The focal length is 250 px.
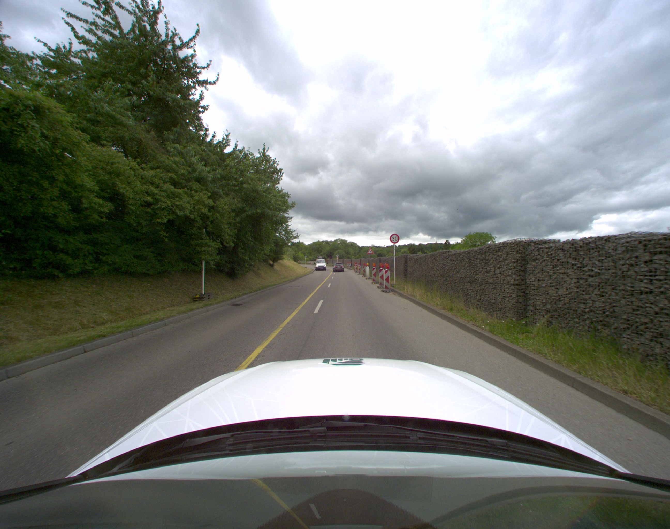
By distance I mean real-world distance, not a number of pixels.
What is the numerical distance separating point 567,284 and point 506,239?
1684 mm

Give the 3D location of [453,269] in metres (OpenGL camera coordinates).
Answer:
(3.99, -0.22, -8.78)

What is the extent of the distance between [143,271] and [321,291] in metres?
8.30

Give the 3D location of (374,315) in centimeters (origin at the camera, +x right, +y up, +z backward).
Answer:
(103, -156, -752)

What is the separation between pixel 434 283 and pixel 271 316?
6754 mm

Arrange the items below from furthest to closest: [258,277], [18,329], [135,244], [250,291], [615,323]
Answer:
[258,277] → [250,291] → [135,244] → [18,329] → [615,323]

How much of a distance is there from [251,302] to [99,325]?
5.01m

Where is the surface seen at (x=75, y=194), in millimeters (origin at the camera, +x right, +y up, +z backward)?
(-5883, 1498, -5577)

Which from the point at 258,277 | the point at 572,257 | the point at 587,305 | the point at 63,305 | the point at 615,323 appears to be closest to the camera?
the point at 615,323

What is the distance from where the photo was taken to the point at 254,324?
656 centimetres

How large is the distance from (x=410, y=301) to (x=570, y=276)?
5.86m

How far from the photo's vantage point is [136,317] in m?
6.96

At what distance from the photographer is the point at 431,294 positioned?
397 inches

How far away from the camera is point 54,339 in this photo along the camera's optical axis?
4642 millimetres

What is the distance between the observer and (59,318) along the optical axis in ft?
18.5

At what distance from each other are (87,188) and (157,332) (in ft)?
12.3

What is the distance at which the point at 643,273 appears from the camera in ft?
10.9

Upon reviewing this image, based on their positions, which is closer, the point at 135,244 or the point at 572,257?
the point at 572,257

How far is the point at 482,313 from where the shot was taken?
254 inches

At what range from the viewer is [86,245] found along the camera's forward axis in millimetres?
6736

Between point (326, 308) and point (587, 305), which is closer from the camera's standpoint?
point (587, 305)

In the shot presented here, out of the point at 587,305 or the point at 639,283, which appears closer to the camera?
the point at 639,283

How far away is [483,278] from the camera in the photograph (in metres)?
6.97
